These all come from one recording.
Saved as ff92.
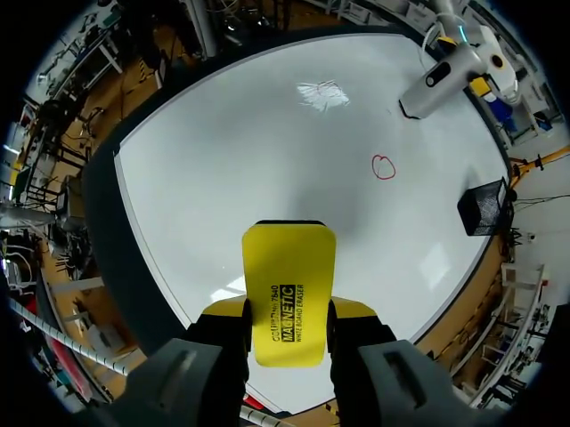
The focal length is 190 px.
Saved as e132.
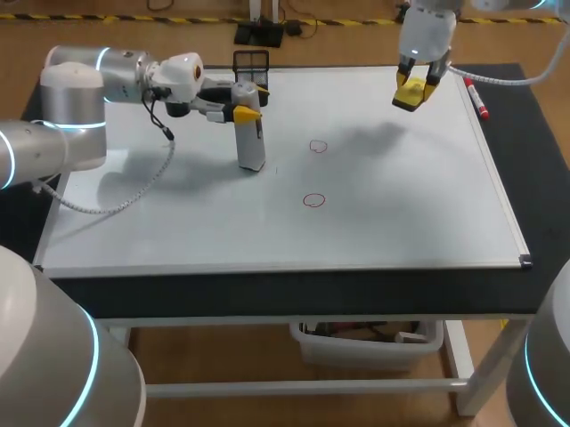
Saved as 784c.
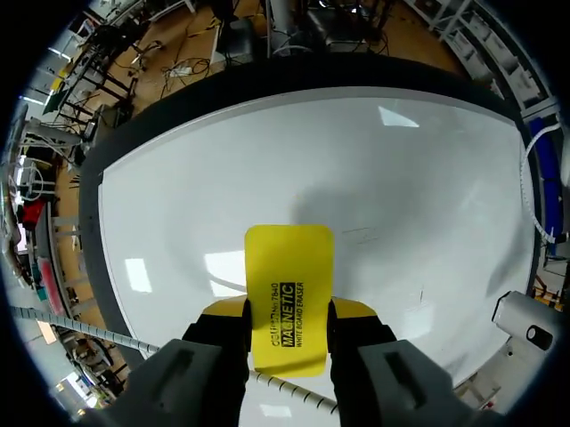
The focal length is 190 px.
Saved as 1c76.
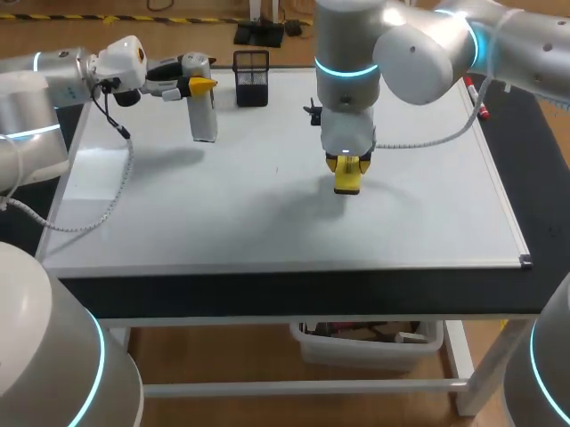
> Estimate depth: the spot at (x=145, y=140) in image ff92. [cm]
23.0
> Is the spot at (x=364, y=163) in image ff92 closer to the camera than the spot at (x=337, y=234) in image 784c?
No.
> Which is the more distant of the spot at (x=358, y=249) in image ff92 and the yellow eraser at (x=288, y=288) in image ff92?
spot at (x=358, y=249) in image ff92
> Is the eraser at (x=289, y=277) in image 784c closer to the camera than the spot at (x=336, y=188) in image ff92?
Yes.
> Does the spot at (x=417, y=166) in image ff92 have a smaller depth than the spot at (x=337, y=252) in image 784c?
No.
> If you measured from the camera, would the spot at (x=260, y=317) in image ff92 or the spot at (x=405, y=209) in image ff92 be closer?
spot at (x=260, y=317) in image ff92
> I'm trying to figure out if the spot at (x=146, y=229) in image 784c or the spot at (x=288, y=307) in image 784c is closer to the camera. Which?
spot at (x=288, y=307) in image 784c
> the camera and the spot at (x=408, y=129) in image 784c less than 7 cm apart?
No.
